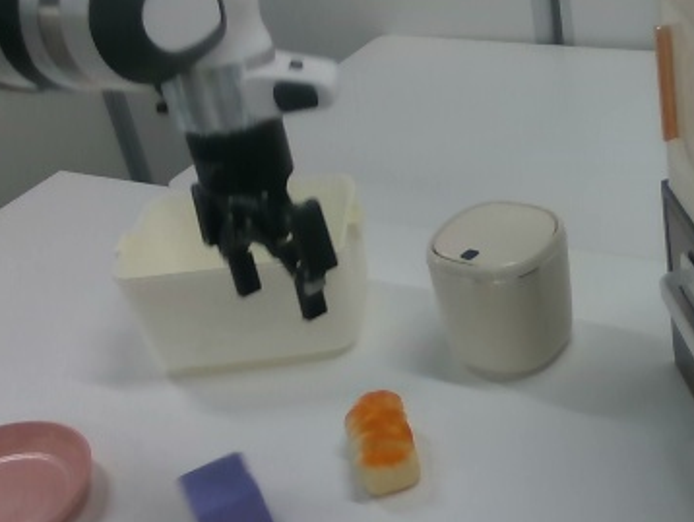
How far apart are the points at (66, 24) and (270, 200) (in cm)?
21.1
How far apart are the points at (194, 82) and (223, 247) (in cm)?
17.4
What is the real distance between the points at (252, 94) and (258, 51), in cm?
3.5
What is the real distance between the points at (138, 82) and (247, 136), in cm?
12.0
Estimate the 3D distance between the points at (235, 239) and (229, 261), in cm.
3.0
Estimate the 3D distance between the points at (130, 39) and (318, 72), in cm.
16.0
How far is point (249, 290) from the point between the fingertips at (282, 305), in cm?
4.4
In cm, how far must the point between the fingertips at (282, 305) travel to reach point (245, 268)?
5.0
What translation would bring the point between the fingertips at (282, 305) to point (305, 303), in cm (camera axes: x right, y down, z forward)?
2.8, -0.2, -4.5
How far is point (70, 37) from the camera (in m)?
0.763
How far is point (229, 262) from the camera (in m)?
1.000
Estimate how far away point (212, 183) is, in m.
0.909
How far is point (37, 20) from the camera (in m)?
0.771
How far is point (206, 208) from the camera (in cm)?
98.7
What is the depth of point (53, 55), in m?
0.779
